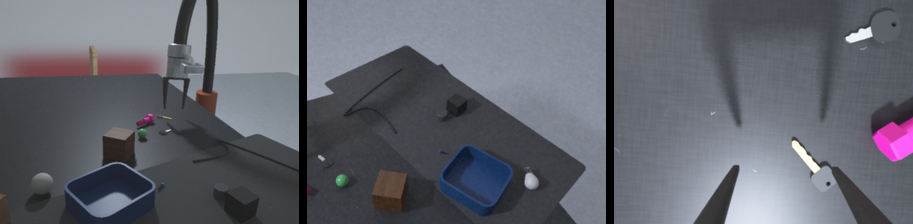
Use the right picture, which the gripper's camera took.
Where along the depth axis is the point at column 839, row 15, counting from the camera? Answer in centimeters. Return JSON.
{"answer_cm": 16}

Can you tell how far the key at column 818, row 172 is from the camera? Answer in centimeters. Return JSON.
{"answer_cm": 17}

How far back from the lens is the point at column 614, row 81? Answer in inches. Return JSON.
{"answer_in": 6}

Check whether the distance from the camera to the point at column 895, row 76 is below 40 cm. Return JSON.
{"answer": true}

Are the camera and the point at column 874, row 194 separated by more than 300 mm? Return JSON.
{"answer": false}

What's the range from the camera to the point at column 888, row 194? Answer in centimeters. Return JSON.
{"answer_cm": 18}

